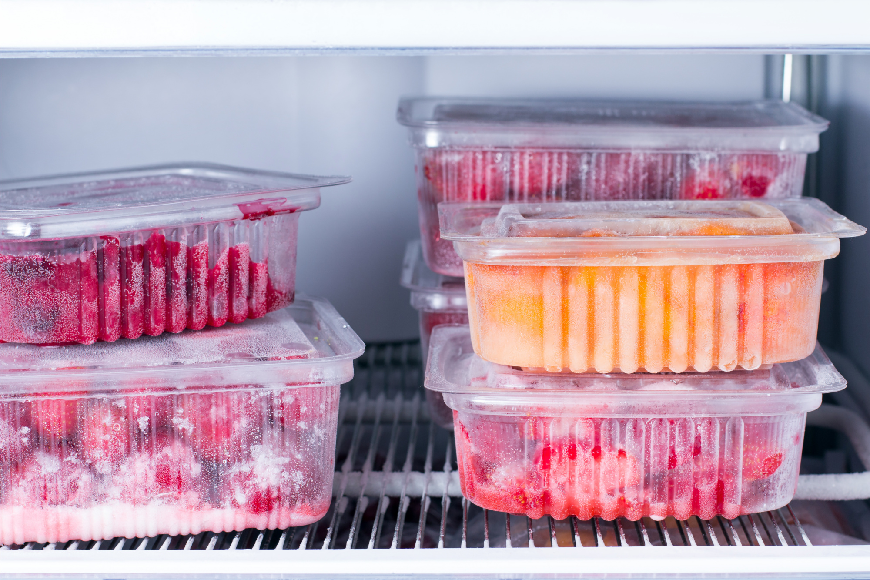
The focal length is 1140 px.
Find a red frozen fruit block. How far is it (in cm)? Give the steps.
Location: (629, 466)
Edge pixels: (459, 463), (796, 466)
Span in pixels = √((796 - 459)² + (466 - 463)²) = 337 px
Physical span ≈ 13.4 cm
Depth = focal length × physical span / span in pixels = 1140 × 13.4 / 337 = 45.3 cm
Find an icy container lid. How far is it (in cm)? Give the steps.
Location: (609, 125)
Edge pixels: (400, 122), (824, 129)
Span in pixels = √((824 - 400)² + (129 - 122)²) = 424 px
Physical span ≈ 19.2 cm
Depth = focal length × physical span / span in pixels = 1140 × 19.2 / 424 = 51.6 cm
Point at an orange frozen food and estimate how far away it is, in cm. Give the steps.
Location: (643, 283)
Edge pixels: (465, 283), (820, 279)
Span in pixels = √((820 - 465)² + (283 - 279)²) = 355 px
Physical span ≈ 13.6 cm
Depth = focal length × physical span / span in pixels = 1140 × 13.6 / 355 = 43.7 cm
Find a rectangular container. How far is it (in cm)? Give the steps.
Location: (599, 153)
Edge pixels: (418, 160), (815, 143)
Span in pixels = √((815 - 418)² + (160 - 143)²) = 397 px
Physical span ≈ 17.8 cm
Depth = focal length × physical span / span in pixels = 1140 × 17.8 / 397 = 51.1 cm
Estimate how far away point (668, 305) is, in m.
0.43
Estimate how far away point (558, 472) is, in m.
0.45
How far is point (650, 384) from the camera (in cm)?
45.1
